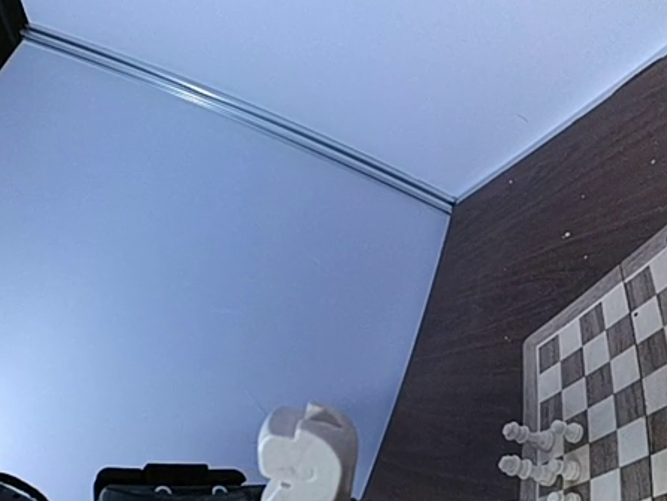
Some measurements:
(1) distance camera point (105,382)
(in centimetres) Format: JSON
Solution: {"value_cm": 73.9}
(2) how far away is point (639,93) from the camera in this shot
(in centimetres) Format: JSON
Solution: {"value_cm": 48.9}
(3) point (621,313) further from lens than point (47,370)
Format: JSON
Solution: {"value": false}
